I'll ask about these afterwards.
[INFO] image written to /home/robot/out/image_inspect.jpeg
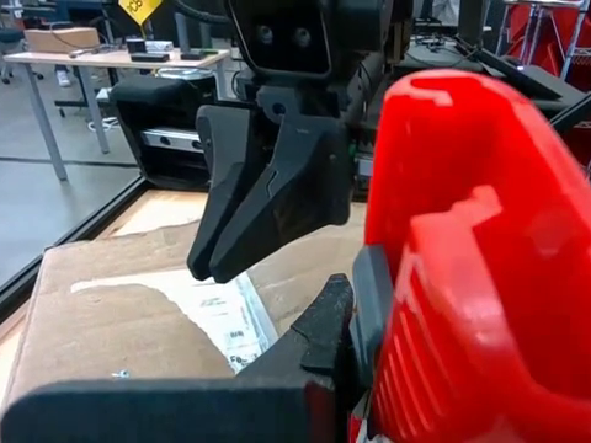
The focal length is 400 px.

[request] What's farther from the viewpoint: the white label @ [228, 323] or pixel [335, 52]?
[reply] white label @ [228, 323]
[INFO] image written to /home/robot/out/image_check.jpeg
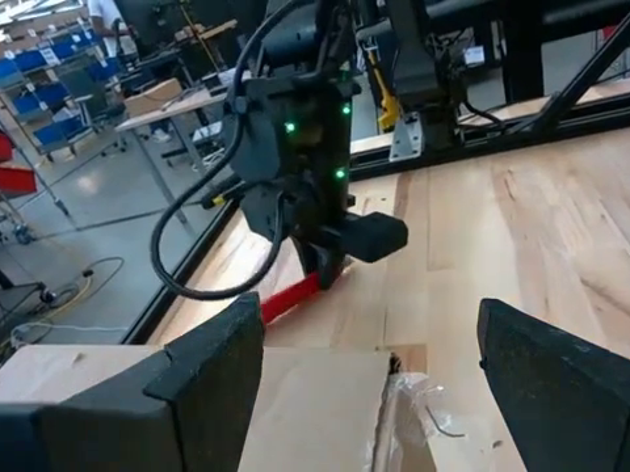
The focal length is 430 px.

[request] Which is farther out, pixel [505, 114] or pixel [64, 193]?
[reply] pixel [64, 193]
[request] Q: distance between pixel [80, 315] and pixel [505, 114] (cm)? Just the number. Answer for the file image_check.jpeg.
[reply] 242.9
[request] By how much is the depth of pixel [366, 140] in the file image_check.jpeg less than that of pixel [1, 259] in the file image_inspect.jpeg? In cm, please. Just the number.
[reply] 124.3
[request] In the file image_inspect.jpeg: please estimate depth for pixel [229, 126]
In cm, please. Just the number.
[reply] 19.0
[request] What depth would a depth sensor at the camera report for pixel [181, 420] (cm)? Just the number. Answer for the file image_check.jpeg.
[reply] 6.1
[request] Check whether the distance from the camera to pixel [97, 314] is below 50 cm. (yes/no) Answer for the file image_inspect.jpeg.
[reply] yes
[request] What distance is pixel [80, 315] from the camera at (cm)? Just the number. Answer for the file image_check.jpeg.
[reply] 238.9
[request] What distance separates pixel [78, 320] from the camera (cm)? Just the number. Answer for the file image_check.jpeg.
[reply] 234.3
